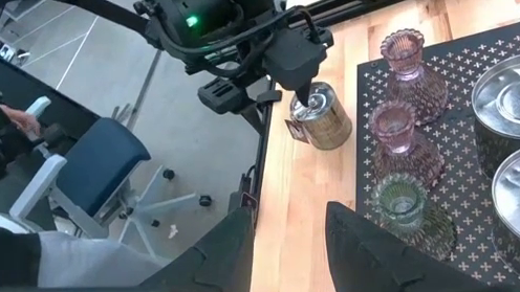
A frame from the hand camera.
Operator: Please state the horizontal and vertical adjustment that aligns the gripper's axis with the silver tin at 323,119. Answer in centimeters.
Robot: 8.7 to the right; 6.9 down
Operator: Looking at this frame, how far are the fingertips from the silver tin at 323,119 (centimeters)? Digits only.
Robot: 42.5
